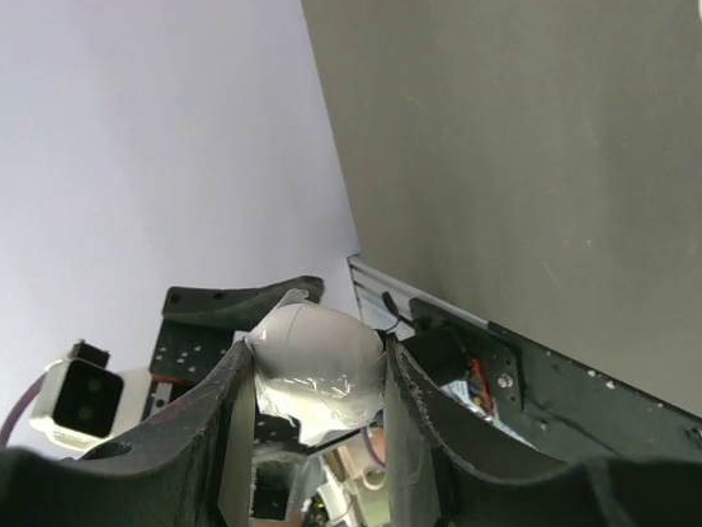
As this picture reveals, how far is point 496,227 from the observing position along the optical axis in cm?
43.2

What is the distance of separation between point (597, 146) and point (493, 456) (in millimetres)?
295

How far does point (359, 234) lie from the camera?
0.74 meters

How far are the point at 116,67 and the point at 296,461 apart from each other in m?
0.59

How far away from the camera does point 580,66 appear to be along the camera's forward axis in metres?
0.30

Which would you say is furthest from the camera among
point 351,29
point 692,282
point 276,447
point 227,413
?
point 351,29

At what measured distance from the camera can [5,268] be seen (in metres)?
0.62

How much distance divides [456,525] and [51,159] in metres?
0.71

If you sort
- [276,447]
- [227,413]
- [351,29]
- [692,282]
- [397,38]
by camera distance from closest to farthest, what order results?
1. [227,413]
2. [276,447]
3. [692,282]
4. [397,38]
5. [351,29]

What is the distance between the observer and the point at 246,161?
0.72m

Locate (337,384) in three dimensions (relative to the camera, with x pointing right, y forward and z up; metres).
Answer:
(-0.004, 0.139, -0.034)

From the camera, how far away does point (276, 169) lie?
0.74 metres

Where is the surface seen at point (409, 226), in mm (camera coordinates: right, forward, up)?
(68, 585, 43)

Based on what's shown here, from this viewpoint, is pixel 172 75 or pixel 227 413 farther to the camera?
pixel 172 75

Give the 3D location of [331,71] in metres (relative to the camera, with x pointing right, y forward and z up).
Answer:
(-0.025, 0.642, 0.244)

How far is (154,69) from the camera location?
65.0 centimetres

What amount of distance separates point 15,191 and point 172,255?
0.21 m

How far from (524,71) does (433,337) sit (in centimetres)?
27.7

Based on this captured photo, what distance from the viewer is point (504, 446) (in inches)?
2.93

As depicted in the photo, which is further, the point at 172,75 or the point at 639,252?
the point at 172,75

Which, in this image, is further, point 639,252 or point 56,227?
point 56,227

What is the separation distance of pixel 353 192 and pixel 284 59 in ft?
0.69

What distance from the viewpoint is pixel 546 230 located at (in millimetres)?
376
